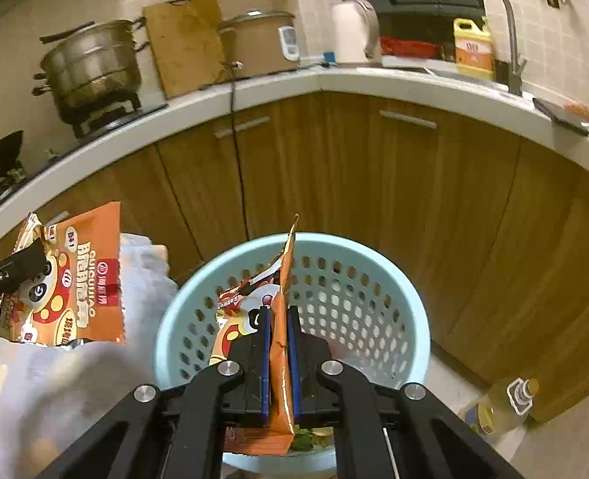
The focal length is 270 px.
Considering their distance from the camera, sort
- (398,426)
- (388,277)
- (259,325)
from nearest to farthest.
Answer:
(398,426)
(259,325)
(388,277)

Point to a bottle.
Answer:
[501, 408]

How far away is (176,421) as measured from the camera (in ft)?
0.19

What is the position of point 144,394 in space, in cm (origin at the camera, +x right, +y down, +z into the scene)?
(-4.2, 4.4, 5.8)

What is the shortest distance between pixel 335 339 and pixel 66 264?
1.267 ft

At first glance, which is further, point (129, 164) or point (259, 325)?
point (129, 164)

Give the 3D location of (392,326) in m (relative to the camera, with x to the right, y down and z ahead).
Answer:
(0.111, 0.096, 0.275)

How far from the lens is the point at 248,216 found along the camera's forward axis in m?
0.70

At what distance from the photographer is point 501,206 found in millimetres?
405

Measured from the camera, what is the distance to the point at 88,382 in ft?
0.48

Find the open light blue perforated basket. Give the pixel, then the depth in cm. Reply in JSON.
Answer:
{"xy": [367, 274], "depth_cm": 30.4}

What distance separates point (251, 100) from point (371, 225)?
1.580 ft

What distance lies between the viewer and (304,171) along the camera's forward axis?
75.1cm

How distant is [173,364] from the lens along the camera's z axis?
226mm

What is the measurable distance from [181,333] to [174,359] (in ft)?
0.12

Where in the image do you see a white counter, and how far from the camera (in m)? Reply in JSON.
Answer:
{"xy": [410, 87], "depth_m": 0.440}

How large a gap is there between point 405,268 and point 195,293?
61.8cm

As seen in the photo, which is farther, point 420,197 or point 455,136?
point 420,197

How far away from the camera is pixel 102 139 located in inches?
15.45

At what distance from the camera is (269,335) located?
0.10 meters
